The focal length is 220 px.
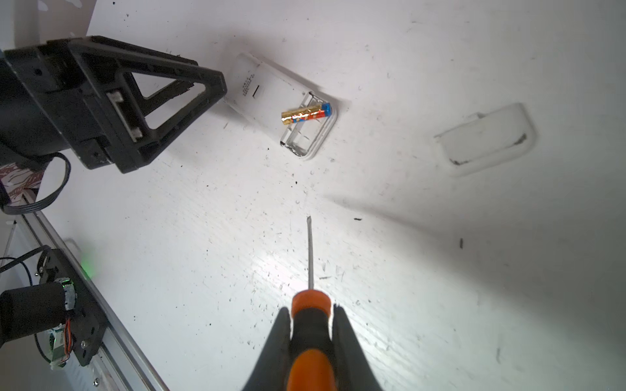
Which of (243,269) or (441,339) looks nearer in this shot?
(441,339)

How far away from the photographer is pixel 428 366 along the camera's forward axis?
0.502ft

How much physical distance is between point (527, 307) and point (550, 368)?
0.03m

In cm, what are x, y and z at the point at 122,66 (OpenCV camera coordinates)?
(-11.0, -6.9, 12.8)

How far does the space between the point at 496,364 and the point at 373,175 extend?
13.9 cm

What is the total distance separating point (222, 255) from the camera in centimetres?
23.6

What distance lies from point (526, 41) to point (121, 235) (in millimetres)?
475

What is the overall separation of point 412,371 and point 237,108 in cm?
25.7

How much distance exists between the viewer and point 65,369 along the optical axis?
1.109 feet

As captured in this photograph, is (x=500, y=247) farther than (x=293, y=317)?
Yes

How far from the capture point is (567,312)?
12.8cm

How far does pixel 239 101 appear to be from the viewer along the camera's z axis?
22.4 centimetres

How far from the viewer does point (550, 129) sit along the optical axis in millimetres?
137

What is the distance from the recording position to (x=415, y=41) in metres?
0.17

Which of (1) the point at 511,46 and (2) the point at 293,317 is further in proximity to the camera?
(1) the point at 511,46

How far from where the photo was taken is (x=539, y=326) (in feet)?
0.43

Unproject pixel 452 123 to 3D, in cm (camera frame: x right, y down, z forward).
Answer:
(10.2, -4.6, 15.9)

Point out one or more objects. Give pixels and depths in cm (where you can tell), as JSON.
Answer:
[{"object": "screwdriver", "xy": [309, 250]}, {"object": "battery cover", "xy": [487, 138], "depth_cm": 14.2}]
